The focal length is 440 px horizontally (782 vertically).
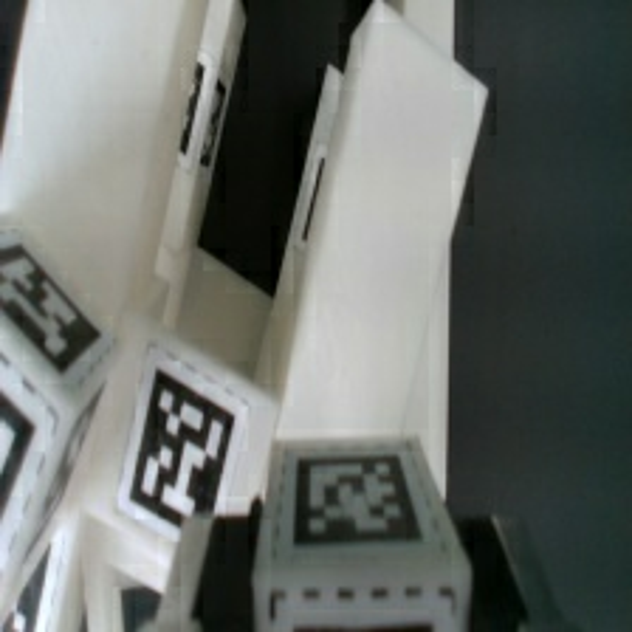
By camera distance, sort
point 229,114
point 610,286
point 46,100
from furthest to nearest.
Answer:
point 610,286, point 229,114, point 46,100

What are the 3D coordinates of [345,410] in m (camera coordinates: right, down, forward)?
(0.006, 0.014, 0.113)

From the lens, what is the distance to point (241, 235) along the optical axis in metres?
0.201

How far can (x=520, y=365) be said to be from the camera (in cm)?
22.2

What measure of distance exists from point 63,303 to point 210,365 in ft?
0.104

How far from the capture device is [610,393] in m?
0.229

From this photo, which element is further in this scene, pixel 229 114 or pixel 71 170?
pixel 229 114

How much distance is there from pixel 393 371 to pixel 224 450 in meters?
0.044

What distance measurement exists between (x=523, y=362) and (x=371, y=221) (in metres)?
0.146

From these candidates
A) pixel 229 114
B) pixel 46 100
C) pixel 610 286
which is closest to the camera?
pixel 46 100

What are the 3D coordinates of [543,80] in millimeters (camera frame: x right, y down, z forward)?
(105, -61, 211)

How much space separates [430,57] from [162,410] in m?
0.080

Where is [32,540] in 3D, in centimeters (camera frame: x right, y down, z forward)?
(-5.4, 2.4, 8.4)

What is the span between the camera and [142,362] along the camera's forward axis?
0.345 feet

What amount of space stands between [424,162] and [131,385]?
7.6 cm

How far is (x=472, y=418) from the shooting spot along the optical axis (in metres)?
0.221

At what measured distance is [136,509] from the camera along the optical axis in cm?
10.8

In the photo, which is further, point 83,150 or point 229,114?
point 229,114

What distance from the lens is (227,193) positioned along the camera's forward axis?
0.653ft

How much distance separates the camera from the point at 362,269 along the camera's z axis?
0.110 metres

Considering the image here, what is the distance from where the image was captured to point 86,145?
0.321 feet

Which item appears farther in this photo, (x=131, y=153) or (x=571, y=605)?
(x=571, y=605)

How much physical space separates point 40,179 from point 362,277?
2.88 inches
